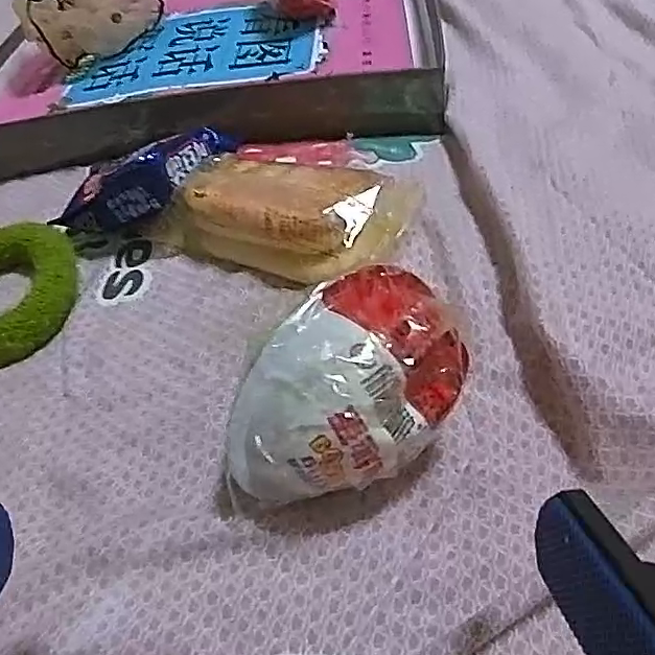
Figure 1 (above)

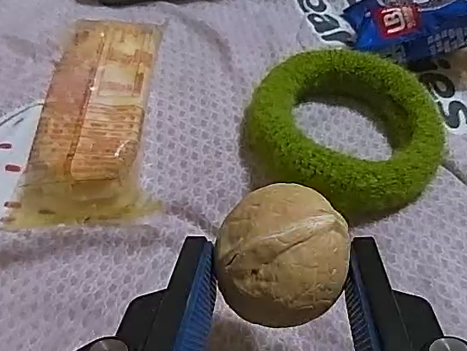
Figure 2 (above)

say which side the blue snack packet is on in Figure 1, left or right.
left
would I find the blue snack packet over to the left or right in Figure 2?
right
